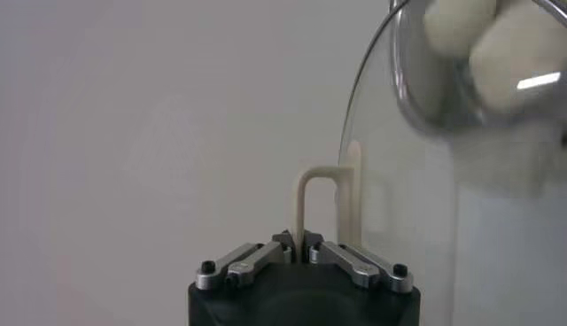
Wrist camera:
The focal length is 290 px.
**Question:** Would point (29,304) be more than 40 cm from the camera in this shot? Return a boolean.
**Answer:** true

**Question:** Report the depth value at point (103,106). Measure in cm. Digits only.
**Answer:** 54

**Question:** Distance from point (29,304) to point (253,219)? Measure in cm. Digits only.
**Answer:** 46

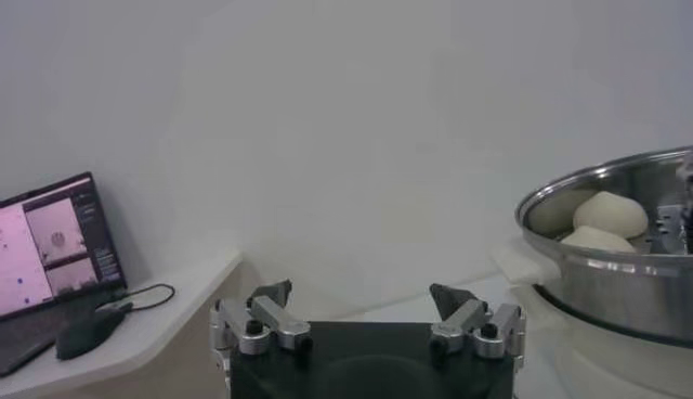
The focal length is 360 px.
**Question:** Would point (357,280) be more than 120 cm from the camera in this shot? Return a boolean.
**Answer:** false

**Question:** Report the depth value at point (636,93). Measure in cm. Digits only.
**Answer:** 63

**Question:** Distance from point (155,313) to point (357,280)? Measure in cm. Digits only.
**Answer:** 38

